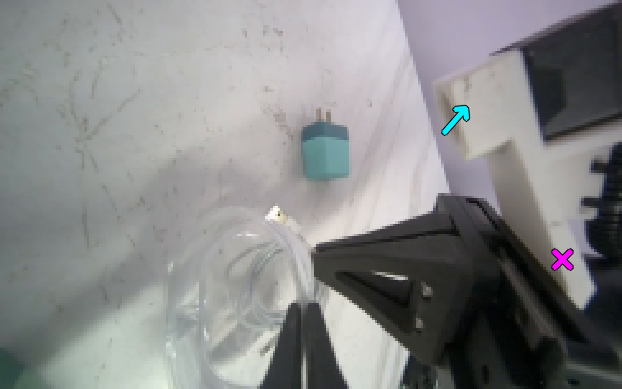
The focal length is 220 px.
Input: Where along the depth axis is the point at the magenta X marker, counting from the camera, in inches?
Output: 3.0 inches.
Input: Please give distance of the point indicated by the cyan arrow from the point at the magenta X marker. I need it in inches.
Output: 2.4 inches.
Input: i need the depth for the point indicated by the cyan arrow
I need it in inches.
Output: 2.9 inches.
